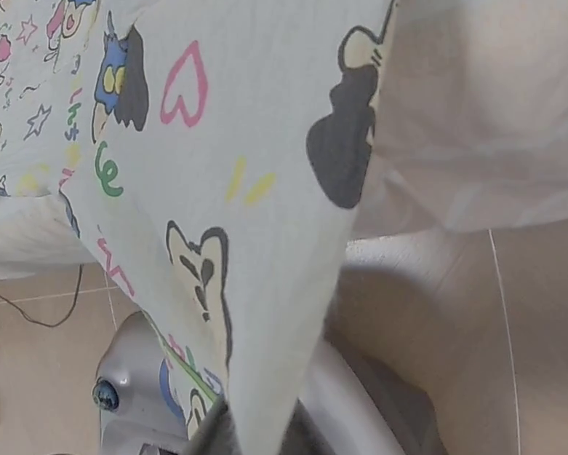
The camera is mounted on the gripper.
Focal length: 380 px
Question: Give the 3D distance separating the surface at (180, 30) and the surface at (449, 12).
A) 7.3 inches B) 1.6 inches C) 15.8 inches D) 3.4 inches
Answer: D) 3.4 inches

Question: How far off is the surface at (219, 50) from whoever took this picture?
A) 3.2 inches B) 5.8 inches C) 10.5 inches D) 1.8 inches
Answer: A) 3.2 inches

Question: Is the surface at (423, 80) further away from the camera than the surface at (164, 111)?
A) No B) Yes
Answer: B) Yes

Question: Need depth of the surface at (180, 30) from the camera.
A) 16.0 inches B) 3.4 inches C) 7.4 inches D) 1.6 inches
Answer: B) 3.4 inches

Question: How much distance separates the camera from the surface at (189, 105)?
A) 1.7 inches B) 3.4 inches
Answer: B) 3.4 inches

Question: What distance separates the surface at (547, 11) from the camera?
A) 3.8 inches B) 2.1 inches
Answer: A) 3.8 inches

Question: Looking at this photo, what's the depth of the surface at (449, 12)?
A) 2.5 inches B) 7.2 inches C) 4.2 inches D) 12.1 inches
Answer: C) 4.2 inches

